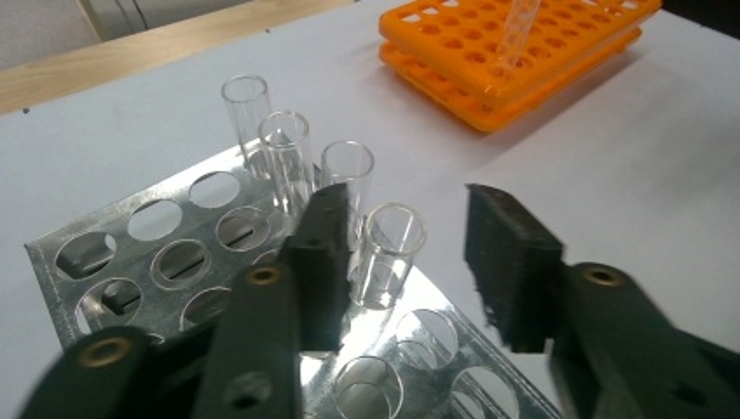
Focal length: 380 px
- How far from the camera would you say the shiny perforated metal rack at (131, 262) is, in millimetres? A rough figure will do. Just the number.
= 125
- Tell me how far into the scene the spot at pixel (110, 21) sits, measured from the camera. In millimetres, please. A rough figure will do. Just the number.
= 1258
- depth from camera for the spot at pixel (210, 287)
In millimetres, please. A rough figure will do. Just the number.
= 121
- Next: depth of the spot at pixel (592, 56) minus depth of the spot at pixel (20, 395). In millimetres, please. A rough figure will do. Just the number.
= 152
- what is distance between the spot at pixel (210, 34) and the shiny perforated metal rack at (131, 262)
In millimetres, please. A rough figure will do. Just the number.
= 337
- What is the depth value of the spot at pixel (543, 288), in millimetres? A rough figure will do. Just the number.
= 76
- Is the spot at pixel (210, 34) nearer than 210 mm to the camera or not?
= Nope
